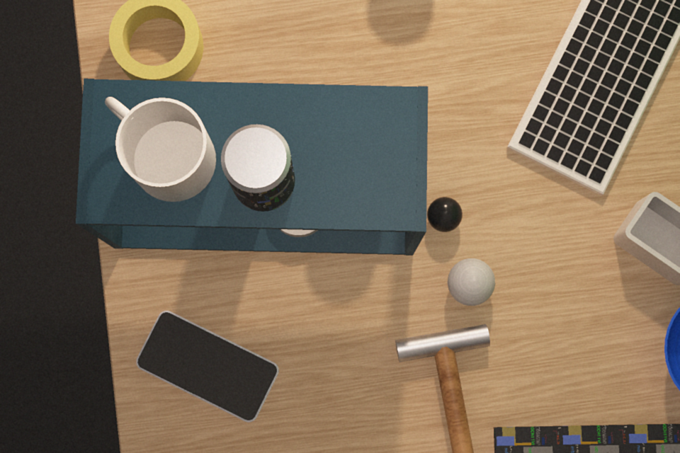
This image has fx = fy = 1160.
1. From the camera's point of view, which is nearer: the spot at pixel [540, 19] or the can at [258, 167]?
the can at [258, 167]
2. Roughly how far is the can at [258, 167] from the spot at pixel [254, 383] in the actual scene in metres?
~0.38 m
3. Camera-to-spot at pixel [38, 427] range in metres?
~2.16 m
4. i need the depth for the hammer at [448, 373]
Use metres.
~1.37 m
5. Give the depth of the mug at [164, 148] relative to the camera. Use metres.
~1.21 m
